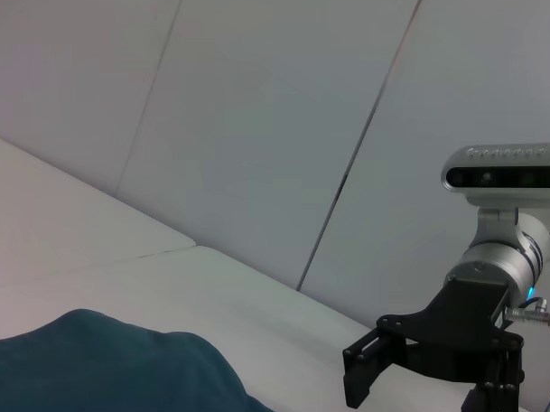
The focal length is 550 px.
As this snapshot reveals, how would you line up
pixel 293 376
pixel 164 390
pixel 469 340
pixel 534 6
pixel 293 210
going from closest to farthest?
1. pixel 469 340
2. pixel 164 390
3. pixel 293 376
4. pixel 534 6
5. pixel 293 210

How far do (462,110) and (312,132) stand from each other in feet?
0.739

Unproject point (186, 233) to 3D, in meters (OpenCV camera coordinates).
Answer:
(-0.155, 0.048, 0.960)

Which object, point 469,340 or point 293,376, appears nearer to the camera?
point 469,340

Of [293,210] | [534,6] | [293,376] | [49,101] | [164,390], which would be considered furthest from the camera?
[49,101]

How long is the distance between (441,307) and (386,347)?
52mm

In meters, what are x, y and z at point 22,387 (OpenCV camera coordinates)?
(-0.186, 0.133, 0.406)

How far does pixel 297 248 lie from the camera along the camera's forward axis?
89.6cm

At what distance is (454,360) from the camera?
371 mm

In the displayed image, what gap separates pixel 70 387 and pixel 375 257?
1.751 ft

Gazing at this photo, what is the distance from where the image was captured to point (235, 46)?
0.925 meters

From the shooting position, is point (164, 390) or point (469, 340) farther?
point (164, 390)

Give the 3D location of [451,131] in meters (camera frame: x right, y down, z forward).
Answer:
(0.256, -0.108, 0.808)

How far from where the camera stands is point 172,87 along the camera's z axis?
0.966m

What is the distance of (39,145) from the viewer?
106.1 cm

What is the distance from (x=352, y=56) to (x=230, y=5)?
230 millimetres

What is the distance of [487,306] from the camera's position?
40.0 cm

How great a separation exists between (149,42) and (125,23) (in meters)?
0.063

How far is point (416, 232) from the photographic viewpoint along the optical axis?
83.1cm

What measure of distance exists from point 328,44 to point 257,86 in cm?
13.2

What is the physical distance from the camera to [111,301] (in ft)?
1.965

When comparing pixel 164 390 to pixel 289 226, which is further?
pixel 289 226

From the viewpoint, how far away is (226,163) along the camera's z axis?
3.070ft
